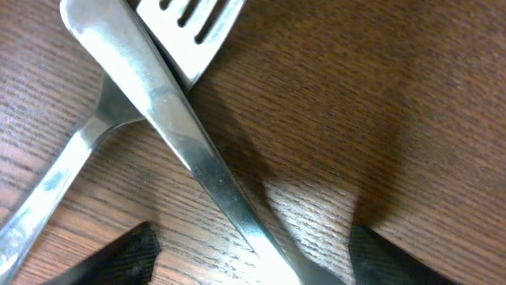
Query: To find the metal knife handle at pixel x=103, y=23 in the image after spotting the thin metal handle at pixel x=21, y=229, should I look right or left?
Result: Right.
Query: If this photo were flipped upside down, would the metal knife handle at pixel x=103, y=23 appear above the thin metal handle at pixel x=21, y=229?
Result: No.
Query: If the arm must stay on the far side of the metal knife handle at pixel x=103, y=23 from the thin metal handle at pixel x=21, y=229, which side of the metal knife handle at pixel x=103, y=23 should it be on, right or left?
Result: Right.
